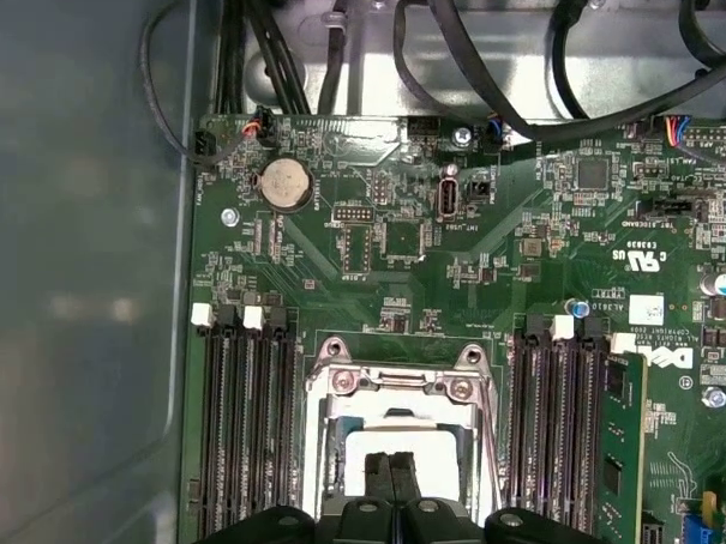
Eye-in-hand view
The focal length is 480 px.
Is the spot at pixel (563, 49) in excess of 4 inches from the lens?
Yep.
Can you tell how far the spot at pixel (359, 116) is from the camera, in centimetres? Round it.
The depth is 20 centimetres.
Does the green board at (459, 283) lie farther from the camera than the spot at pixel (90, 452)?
Yep.
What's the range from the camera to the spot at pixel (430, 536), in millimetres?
Estimated at 96 millimetres.
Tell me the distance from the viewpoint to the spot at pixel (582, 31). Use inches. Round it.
Around 8 inches.
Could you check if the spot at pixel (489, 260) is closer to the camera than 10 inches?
Yep.
